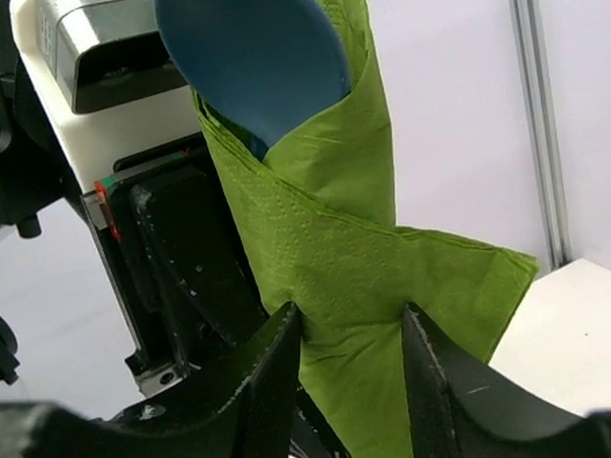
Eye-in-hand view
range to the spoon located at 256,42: 4.4 in
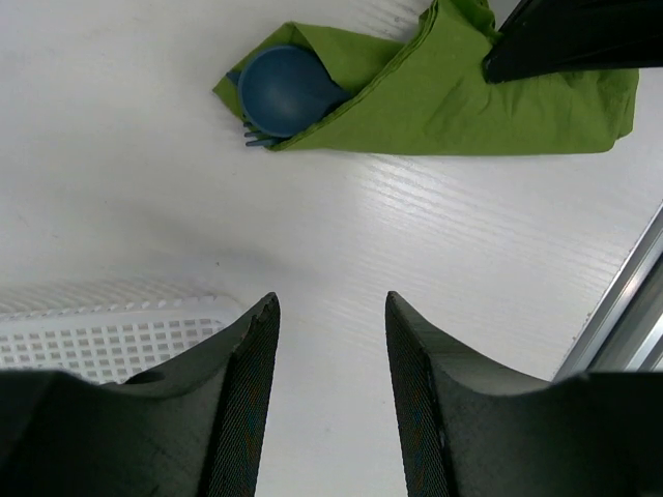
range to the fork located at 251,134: 8.5 in
